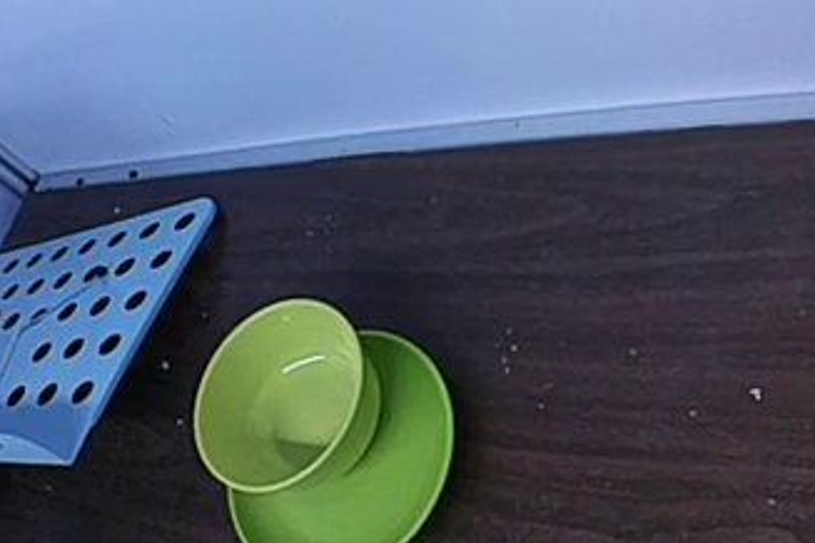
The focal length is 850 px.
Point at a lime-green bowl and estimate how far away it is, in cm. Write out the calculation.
Pixel: (287, 397)
Endpoints: (265, 309), (301, 482)
Size in pixels = √((301 − 265)² + (482 − 309)²) = 177 px
True size ≈ 10.2 cm
Distance = focal length × true size ÷ size in pixels = 850 × 10.2 ÷ 177 = 49.0 cm
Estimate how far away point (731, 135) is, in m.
0.47
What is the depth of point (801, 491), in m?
0.34
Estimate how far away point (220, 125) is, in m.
0.69
